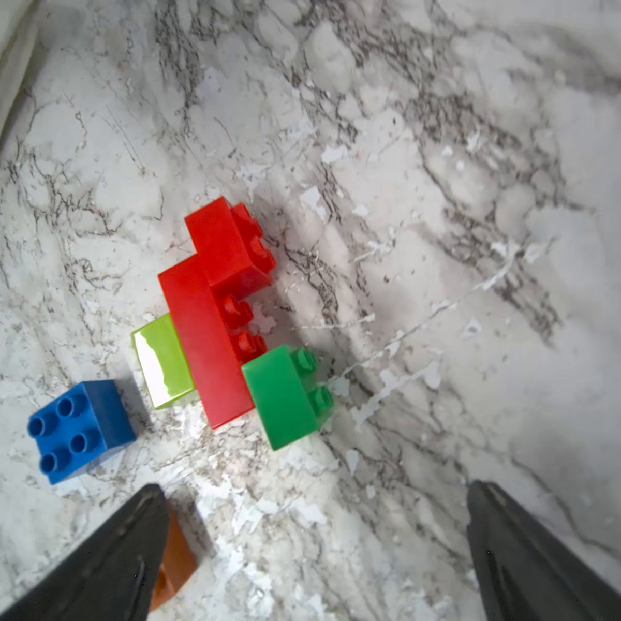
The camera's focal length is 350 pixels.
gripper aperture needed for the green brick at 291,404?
Maybe 2.3 cm.

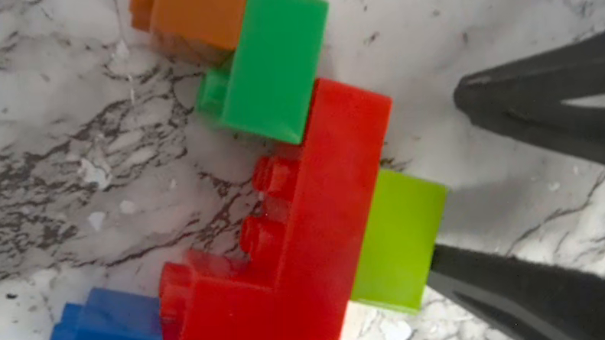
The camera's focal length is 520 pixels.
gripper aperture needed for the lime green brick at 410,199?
Maybe 1.8 cm.

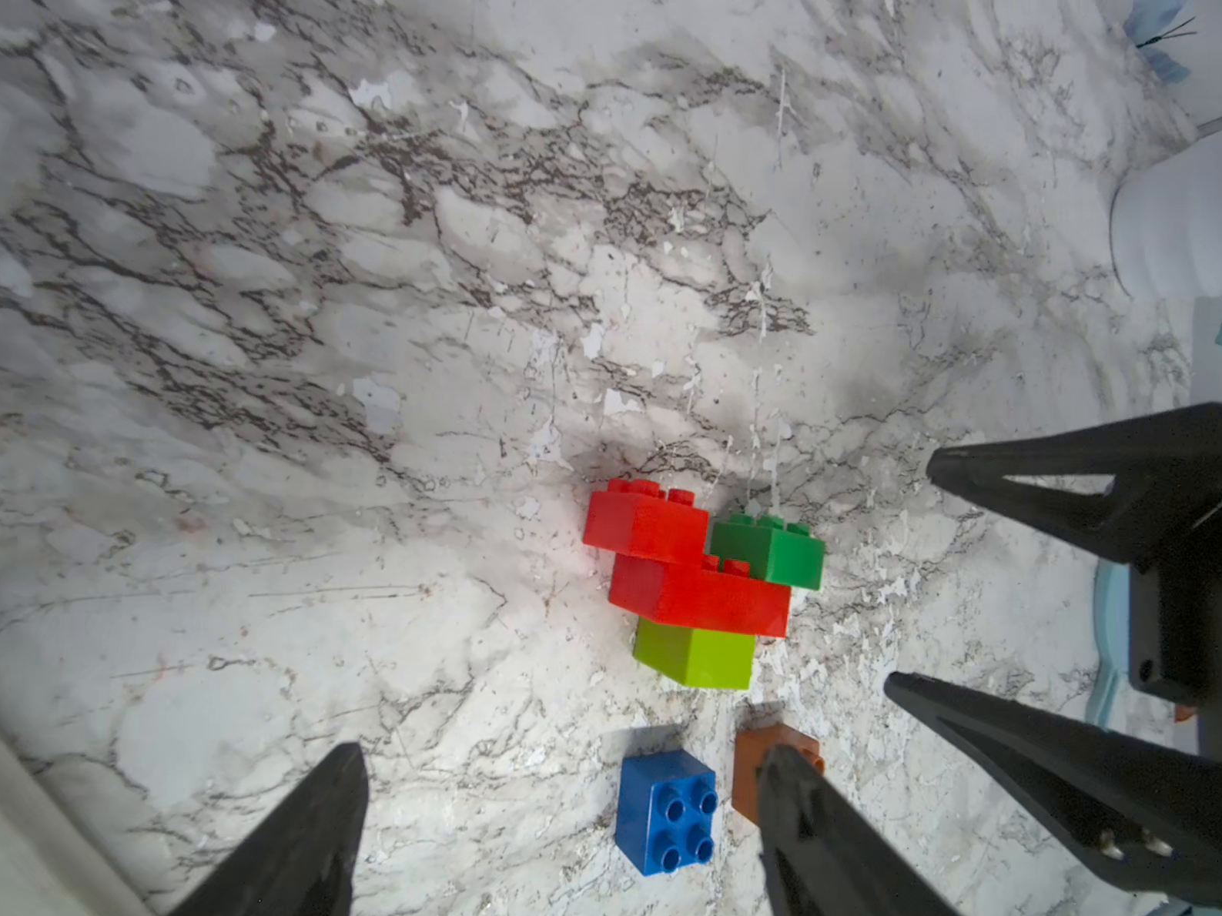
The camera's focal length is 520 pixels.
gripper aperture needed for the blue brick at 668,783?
Maybe 3.6 cm.

